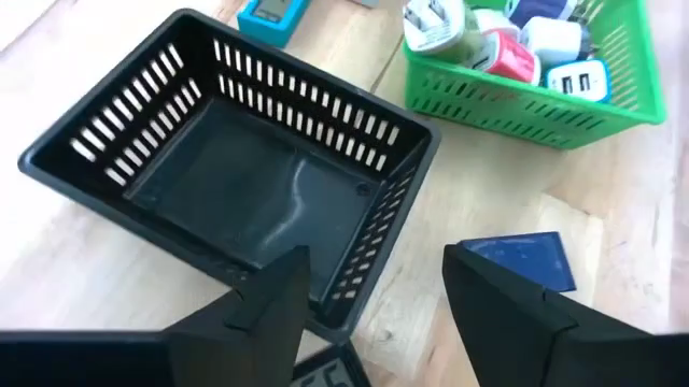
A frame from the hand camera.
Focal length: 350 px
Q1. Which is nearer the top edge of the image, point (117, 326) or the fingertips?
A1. the fingertips

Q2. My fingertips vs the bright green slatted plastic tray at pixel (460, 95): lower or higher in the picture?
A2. lower

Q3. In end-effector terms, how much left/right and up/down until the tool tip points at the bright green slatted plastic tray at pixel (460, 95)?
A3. 57mm right; 42mm up

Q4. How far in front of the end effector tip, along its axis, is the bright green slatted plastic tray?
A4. approximately 121mm

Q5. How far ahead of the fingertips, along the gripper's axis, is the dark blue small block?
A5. approximately 73mm

